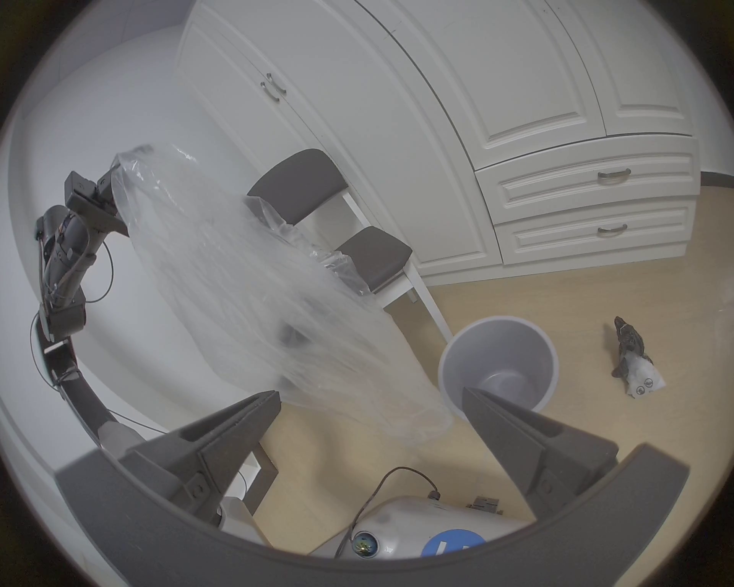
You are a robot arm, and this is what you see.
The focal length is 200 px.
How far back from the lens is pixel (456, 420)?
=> 479 millimeters.
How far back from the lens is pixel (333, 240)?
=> 974 millimeters.
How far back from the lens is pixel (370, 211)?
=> 746 millimeters.
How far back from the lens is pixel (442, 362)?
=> 390 millimeters.
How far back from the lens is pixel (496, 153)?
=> 402 millimeters.
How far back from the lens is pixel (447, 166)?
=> 496 millimeters.
